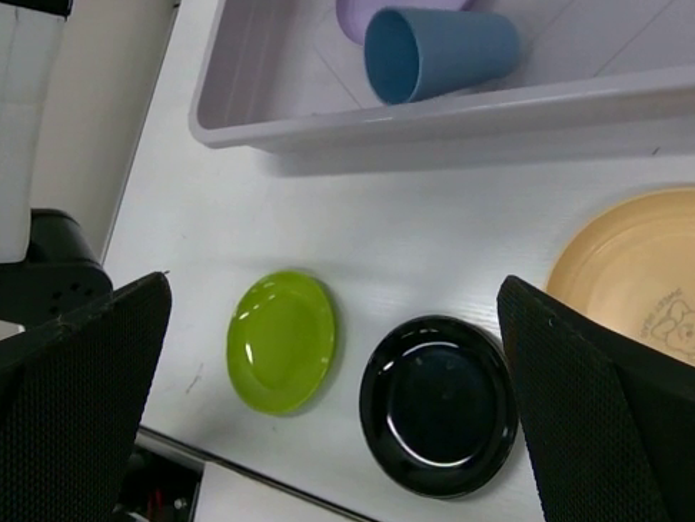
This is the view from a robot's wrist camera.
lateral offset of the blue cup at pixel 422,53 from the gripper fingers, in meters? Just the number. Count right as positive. +0.062
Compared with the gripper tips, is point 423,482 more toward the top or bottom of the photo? Bottom.
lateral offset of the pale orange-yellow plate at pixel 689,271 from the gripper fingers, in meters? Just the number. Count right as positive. +0.254
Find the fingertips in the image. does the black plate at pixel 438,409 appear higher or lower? Lower.
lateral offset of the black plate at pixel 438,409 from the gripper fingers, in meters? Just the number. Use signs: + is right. +0.078
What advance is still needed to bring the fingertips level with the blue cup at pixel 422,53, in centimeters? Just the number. 33.8
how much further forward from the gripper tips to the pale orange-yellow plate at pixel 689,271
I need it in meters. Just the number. 0.154
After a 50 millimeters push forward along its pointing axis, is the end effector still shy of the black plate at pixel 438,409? Yes.
